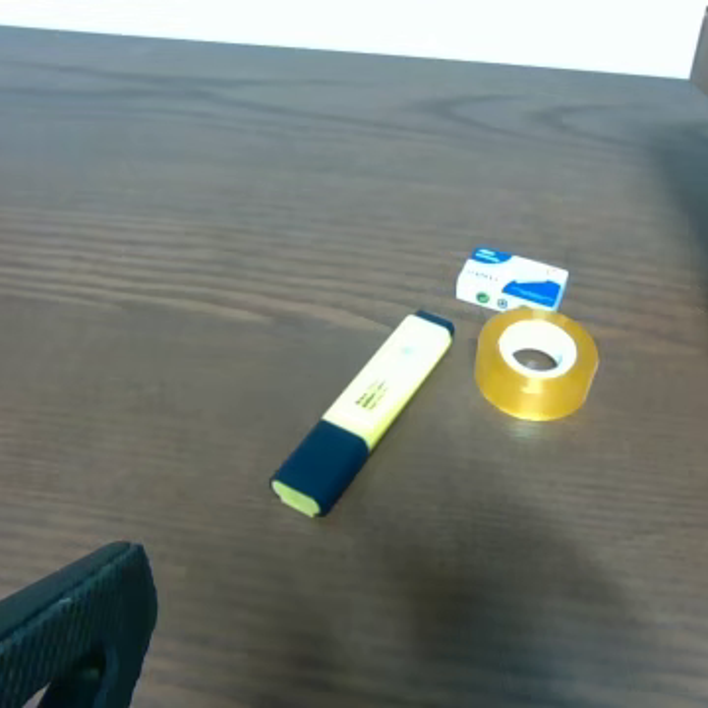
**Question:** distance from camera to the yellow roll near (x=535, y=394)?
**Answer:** 28.1 cm.

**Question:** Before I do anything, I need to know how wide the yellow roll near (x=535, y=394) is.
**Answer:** 5.4 cm.

